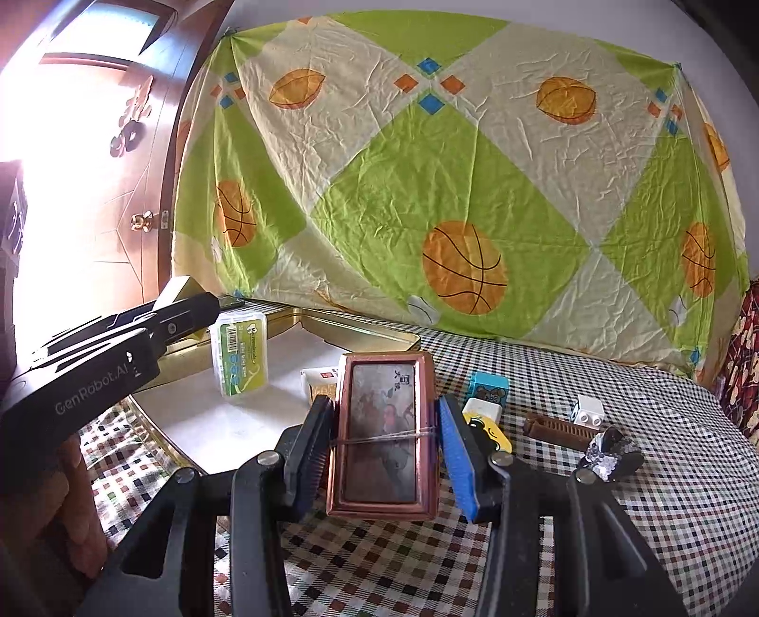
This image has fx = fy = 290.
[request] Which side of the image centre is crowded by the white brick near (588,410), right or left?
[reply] Right
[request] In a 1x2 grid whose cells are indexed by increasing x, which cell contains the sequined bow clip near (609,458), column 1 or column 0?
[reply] Column 1
